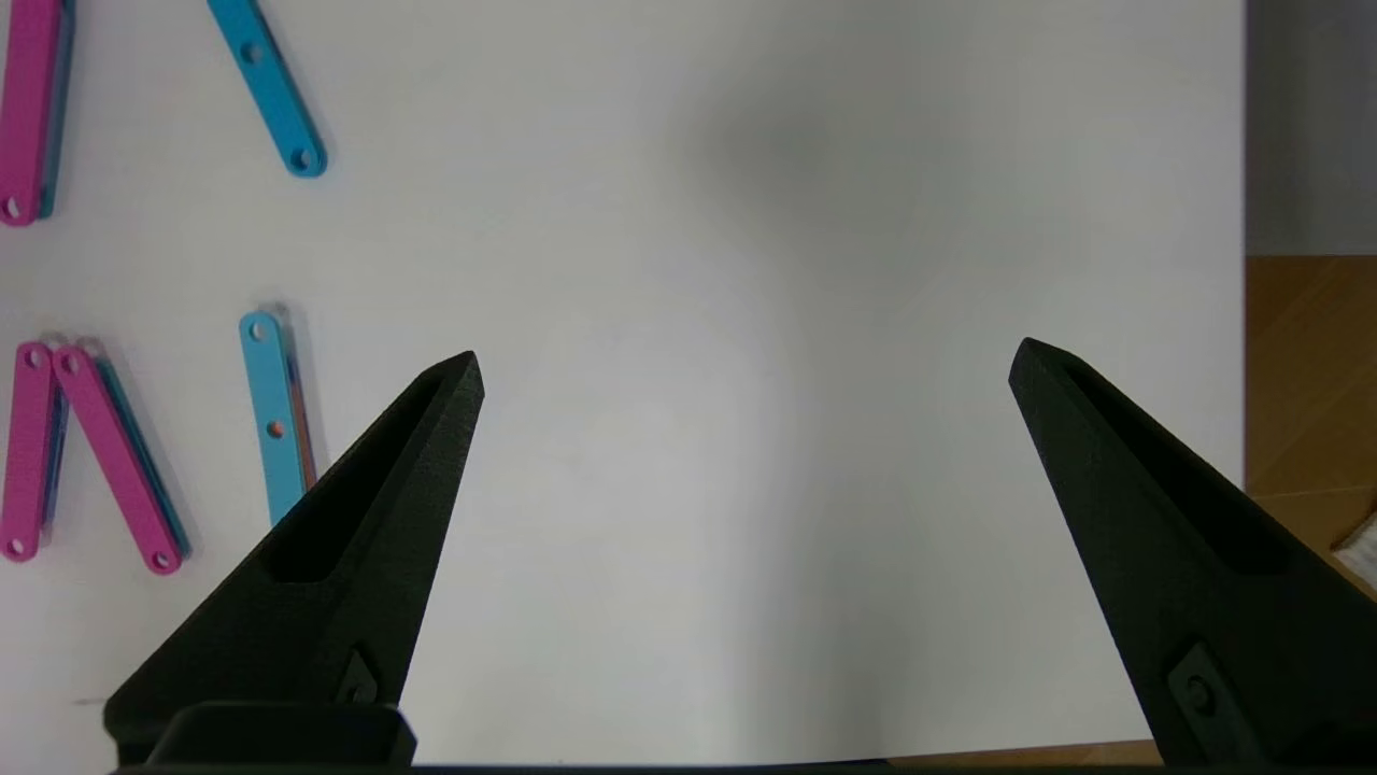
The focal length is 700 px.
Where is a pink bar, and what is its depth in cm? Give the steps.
Pixel: (79, 375)
Edge pixels: (65, 347), (169, 573)
Size in the image = √((169 - 65)² + (573 - 347)²) = 249 px
Real size ≈ 13.0 cm
Distance = focal length × real size / size in the image = 700 × 13.0 / 249 = 36.5 cm
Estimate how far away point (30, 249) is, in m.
0.360
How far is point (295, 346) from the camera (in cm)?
35.5
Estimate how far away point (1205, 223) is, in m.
0.301
